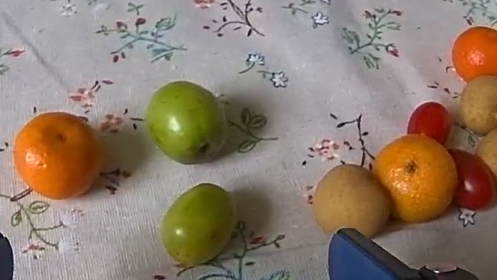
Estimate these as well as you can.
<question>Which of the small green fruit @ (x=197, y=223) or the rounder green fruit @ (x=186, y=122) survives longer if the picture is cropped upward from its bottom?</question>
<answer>The rounder green fruit</answer>
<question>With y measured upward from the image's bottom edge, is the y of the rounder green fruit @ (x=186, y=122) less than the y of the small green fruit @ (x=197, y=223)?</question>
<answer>No</answer>
